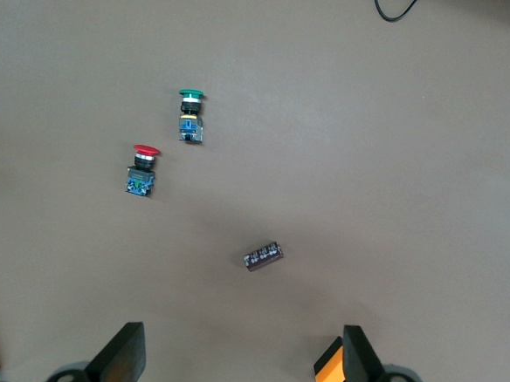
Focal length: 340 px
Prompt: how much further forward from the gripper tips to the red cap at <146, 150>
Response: 38.1 centimeters

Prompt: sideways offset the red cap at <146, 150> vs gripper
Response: left: 17.9 centimeters

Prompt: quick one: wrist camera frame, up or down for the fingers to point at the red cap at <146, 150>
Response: up

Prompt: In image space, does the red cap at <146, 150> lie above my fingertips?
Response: yes

